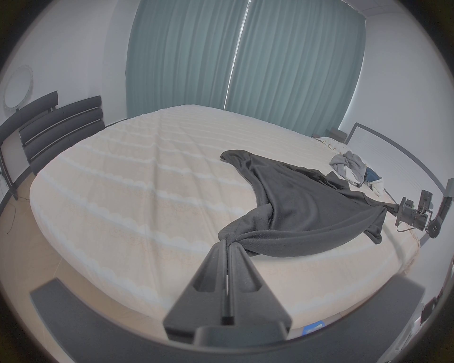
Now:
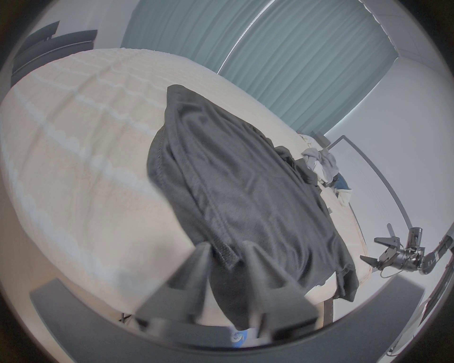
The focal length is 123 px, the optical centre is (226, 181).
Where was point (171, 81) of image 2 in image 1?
[215, 147]
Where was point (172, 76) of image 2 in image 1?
[209, 139]
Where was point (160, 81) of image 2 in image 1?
[209, 151]
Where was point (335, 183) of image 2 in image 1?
[367, 178]
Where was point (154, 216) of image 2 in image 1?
[285, 270]
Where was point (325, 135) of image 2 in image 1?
[339, 128]
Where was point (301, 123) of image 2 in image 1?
[313, 125]
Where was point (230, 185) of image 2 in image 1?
[311, 233]
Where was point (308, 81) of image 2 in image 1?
[305, 85]
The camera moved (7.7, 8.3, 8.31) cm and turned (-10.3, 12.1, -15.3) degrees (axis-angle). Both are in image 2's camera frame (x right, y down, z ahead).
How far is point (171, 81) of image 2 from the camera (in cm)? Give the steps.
Same point in image 1: (215, 147)
Lens distortion: too large to triangulate
Depth ≈ 26.1 cm
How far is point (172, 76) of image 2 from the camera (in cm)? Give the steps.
Same point in image 1: (209, 139)
Lens distortion: too large to triangulate
Depth ≈ 28.8 cm
